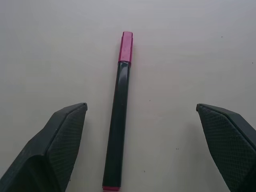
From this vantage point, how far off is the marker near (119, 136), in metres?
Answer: About 0.098 m
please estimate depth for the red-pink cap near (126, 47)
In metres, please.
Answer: About 0.125 m
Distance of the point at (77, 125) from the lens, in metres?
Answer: About 0.083 m
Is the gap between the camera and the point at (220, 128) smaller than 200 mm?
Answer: Yes
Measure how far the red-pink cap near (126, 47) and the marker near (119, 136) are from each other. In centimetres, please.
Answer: About 6.9 cm
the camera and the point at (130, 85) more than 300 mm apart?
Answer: No
